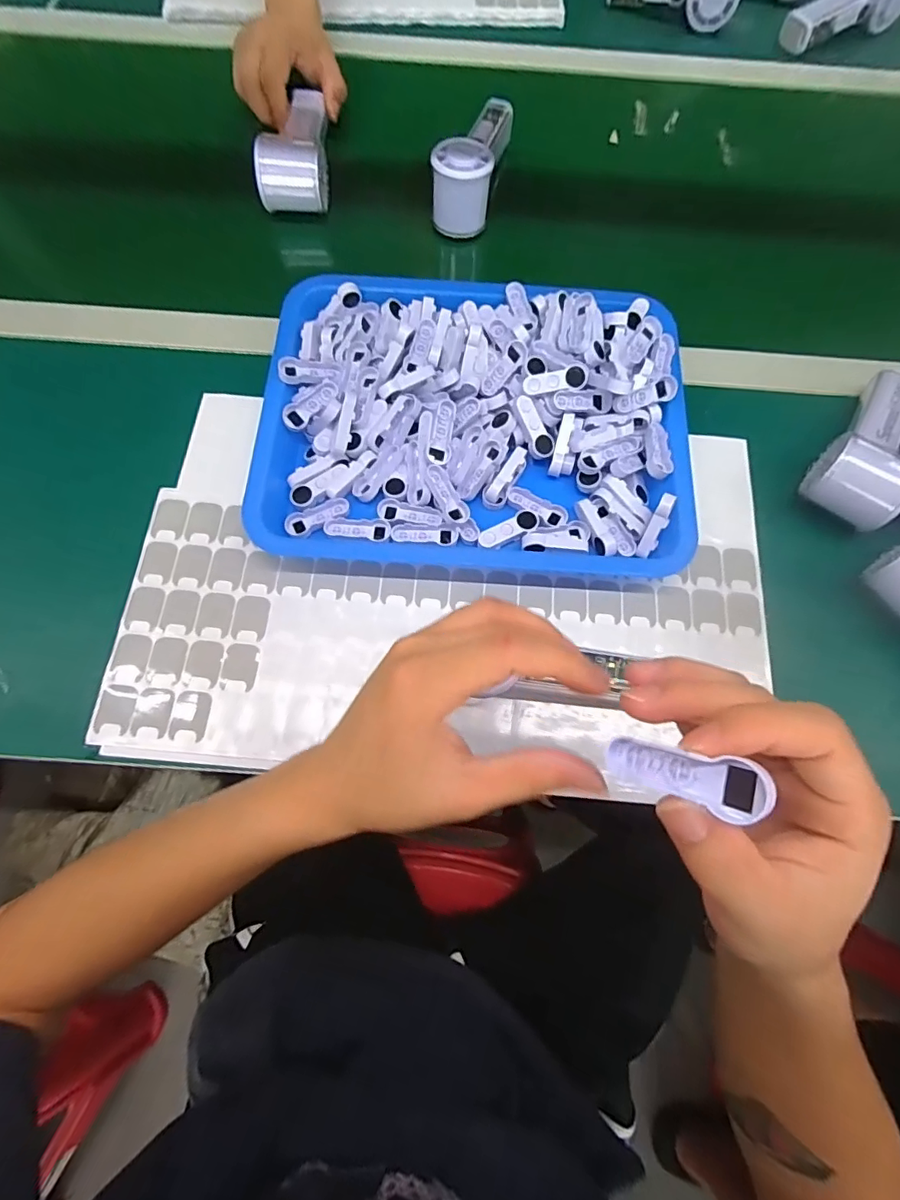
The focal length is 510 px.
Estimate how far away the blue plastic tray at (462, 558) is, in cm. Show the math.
Edge pixels: (260, 410), (689, 448)
True span: about 34.7 cm
Span in the image = sqrt((689 - 260)^2 + (448 - 410)^2) = 431 px
Distance = focal length * true span / span in the image = 510 * 34.7 / 431 = 41.1 cm
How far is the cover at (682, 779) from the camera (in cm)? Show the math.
Edge pixels: (606, 755), (775, 803)
True span: about 5.8 cm
Span in the image = sqrt((775 - 606)^2 + (803 - 755)^2) = 176 px
Distance = focal length * true span / span in the image = 510 * 5.8 / 176 = 16.8 cm
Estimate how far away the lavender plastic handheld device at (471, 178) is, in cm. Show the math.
Edge pixels: (491, 98), (450, 239)
True span: about 14.7 cm
Span in the image = sqrt((491 - 450)^2 + (239 - 98)^2) = 147 px
Distance = focal length * true span / span in the image = 510 * 14.7 / 147 = 51.0 cm
